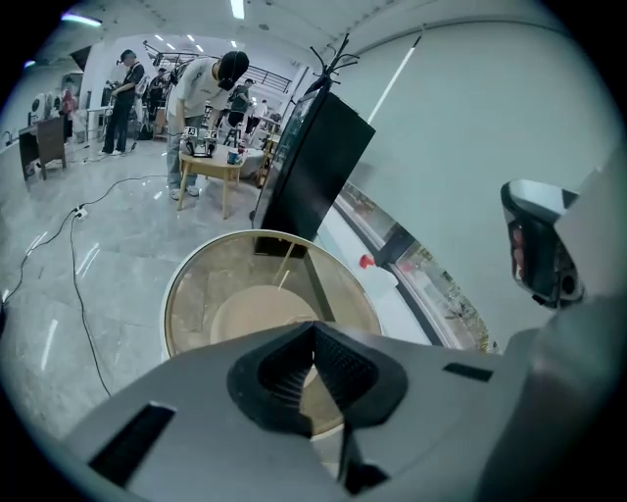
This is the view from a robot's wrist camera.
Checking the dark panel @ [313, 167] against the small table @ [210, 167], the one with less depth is the dark panel.
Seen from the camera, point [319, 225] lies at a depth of 105cm.
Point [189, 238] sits 86cm from the camera.
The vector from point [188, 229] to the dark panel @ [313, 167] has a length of 99cm.
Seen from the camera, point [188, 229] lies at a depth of 90cm.
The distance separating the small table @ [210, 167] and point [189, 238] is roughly 53cm.
